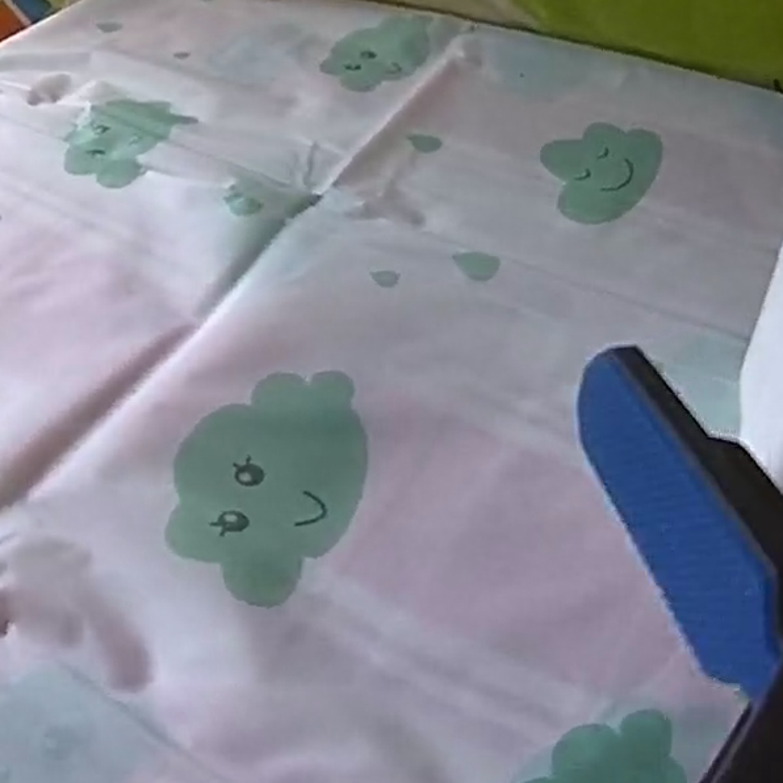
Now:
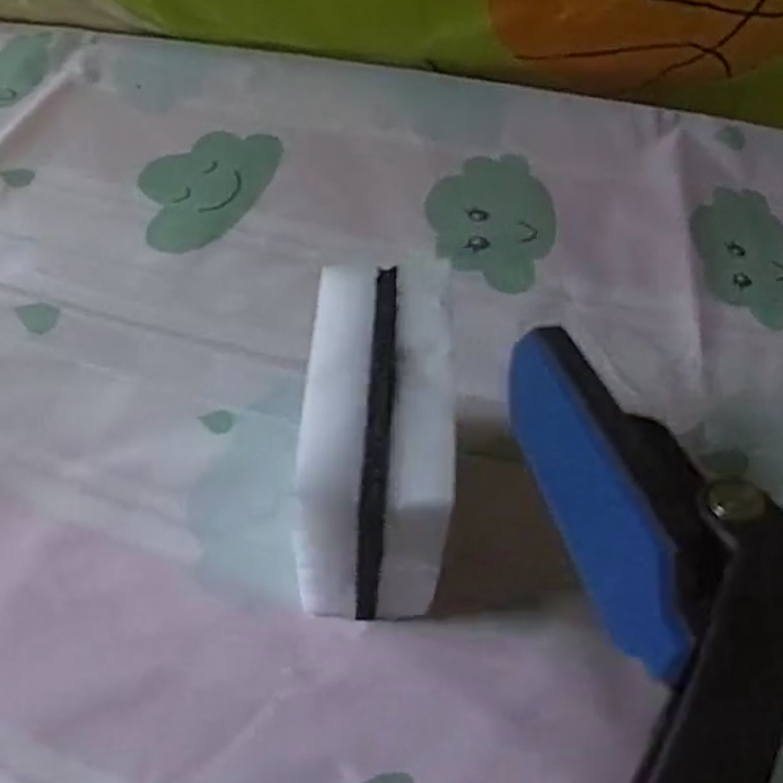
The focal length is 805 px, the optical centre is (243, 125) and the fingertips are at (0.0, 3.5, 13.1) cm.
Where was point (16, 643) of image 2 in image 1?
[481, 561]
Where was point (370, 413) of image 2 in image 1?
out of view
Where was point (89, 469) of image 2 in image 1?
[540, 405]
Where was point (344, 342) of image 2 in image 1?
out of view
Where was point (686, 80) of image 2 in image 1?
out of view
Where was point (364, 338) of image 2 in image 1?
out of view
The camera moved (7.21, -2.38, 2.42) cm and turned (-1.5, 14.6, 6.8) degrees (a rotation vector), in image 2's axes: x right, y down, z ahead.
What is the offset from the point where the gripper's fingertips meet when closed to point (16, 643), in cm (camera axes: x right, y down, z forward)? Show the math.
In image 1: (481, 561)
Lens distortion: too large to triangulate
Depth ≈ 14.2 cm
Right of the camera ≈ -4.9 cm
Down from the camera ≈ 11.1 cm
From the fingertips = (right, down, depth) − fingertips = (-4.9, 11.1, 14.2) − (0.0, 3.5, 13.1) = (-4.9, 7.6, 1.1) cm
Between the fingers? no
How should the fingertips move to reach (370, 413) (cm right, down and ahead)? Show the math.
In image 1: out of view, so can't triangulate
Depth ≈ 13.4 cm
Right of the camera ≈ 2.2 cm
Down from the camera ≈ 5.1 cm
From the fingertips = (right, down, depth) − fingertips = (2.2, 5.1, 13.4) − (0.0, 3.5, 13.1) = (2.2, 1.6, 0.3) cm
Between the fingers? maybe
